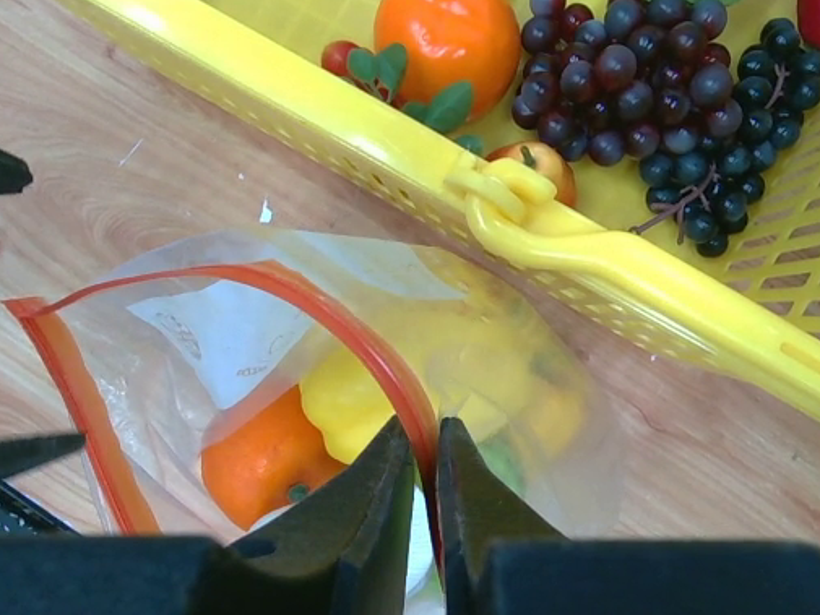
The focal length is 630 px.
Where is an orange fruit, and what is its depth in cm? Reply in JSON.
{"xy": [448, 13], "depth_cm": 32.6}
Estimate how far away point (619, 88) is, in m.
0.318
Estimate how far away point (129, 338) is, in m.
0.224
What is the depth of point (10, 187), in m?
0.187
